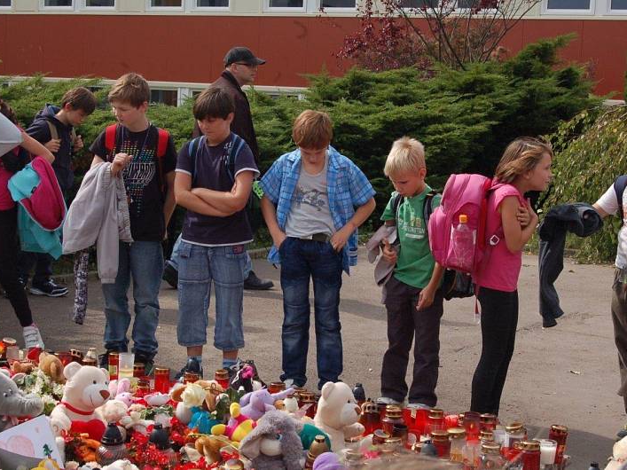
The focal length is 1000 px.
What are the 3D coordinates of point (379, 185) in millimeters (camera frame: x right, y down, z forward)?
(925, -694, 14177)

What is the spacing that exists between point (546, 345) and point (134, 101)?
150 inches

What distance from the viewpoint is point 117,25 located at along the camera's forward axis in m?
25.0

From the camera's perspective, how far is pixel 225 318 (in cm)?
616

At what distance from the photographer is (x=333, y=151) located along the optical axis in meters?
6.30

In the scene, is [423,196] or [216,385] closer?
[216,385]

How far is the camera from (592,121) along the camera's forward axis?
14686 millimetres

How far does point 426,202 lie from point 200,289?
1.47 m

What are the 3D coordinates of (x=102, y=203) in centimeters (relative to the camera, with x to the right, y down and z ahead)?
(-131, -20, 621)

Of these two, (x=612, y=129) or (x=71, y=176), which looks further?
(x=612, y=129)

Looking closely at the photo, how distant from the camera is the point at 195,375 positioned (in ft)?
17.3

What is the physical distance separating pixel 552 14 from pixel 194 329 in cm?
1740

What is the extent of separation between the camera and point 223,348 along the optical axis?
20.2ft

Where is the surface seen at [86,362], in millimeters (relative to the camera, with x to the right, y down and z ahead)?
(-1164, 652, 5134)

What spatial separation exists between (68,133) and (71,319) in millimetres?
1521

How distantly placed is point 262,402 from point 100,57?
71.5 ft

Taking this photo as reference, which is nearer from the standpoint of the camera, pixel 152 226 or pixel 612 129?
pixel 152 226

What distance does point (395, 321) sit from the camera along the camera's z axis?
592 cm

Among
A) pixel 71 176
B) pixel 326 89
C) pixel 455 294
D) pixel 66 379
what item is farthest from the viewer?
pixel 326 89

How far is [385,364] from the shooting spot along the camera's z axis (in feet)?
19.6

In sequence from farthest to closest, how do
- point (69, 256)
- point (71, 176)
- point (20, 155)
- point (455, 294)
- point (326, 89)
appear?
point (326, 89) → point (69, 256) → point (71, 176) → point (20, 155) → point (455, 294)

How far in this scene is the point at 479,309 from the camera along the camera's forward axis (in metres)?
5.61

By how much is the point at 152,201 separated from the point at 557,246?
2522 millimetres
